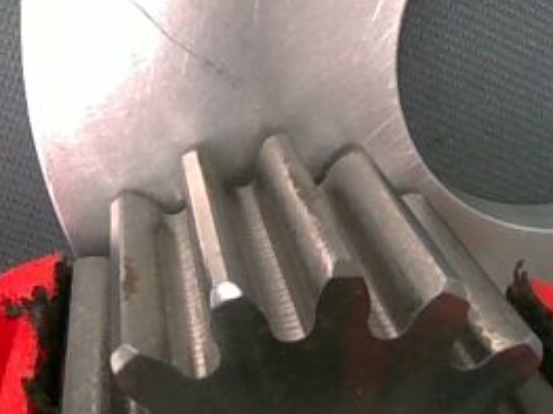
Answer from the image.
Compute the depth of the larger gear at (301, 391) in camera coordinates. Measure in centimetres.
approx. 7.4 centimetres

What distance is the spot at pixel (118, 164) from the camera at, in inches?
approx. 3.9 inches

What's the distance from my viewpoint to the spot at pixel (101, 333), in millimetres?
approx. 81 millimetres

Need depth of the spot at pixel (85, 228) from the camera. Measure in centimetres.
approx. 10.0 centimetres

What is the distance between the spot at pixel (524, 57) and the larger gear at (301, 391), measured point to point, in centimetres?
approx. 6.0 centimetres

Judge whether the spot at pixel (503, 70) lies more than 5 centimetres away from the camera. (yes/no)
yes

